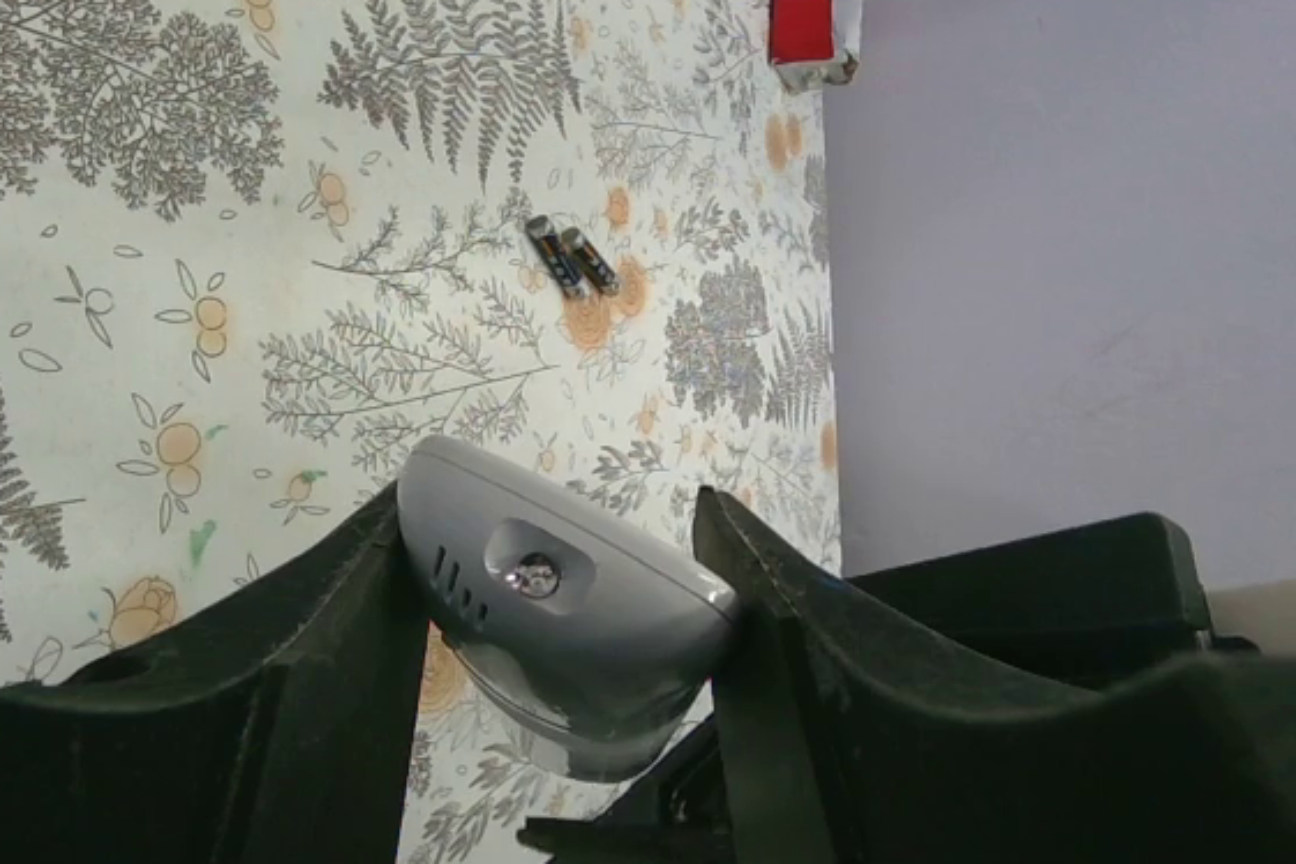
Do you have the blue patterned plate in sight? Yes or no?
No
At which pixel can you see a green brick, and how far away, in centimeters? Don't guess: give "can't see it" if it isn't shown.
can't see it
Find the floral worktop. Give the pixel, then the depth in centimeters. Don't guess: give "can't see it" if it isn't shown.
(86, 183), 21.7cm
